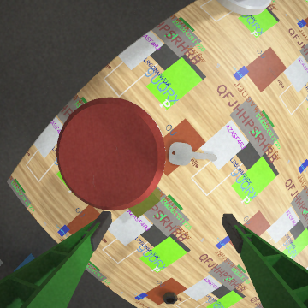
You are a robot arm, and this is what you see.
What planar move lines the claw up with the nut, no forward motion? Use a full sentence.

Centering the claw on the nut means moving it 0.4 cm to the right and 20.3 cm down.

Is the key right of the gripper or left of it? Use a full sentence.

To center on the key, the arm must translate right.

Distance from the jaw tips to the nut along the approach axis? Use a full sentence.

Ignoring sideways offset, the nut is ahead of the fingertips along the gripper's pointing direction by 11.0 cm.

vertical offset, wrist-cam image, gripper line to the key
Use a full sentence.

To line the gripper up with the key in its own frame, it must move 2.6 cm up.

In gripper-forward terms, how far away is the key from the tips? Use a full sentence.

Along where the gripper points, the separation between its tips and the key is 11.2 cm.

